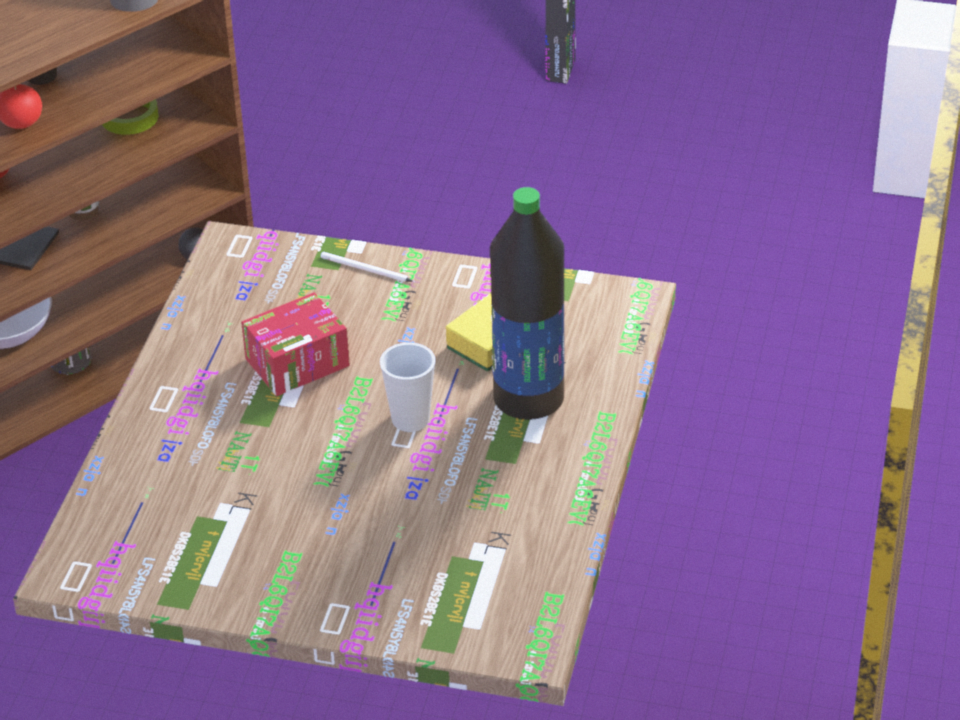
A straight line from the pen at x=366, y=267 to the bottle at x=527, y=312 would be thirty-nine centimetres long.
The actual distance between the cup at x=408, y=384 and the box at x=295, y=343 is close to eighteen centimetres.
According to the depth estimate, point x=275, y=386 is three hundred centimetres from the camera.
